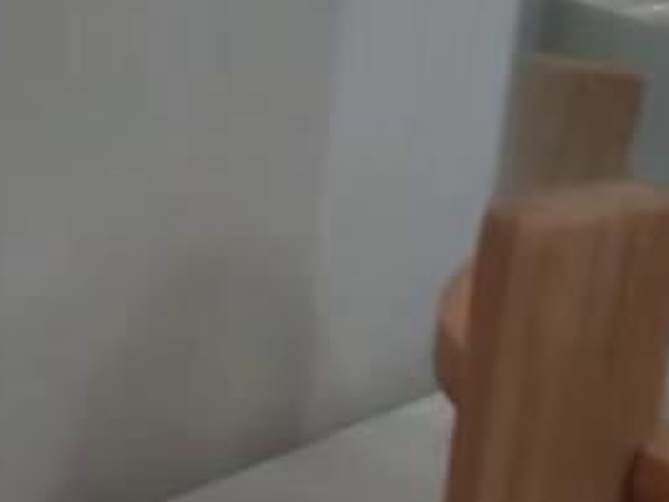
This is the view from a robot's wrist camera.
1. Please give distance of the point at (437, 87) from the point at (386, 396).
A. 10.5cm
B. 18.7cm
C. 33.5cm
A.
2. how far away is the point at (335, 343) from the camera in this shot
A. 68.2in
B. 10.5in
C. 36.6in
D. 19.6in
D.
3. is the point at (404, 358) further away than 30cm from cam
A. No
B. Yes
B.
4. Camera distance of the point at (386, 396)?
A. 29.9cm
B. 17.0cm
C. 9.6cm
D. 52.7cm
D.
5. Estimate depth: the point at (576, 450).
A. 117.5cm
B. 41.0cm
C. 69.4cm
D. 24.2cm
D.
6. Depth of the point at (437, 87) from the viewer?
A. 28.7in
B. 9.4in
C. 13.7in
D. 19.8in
D.
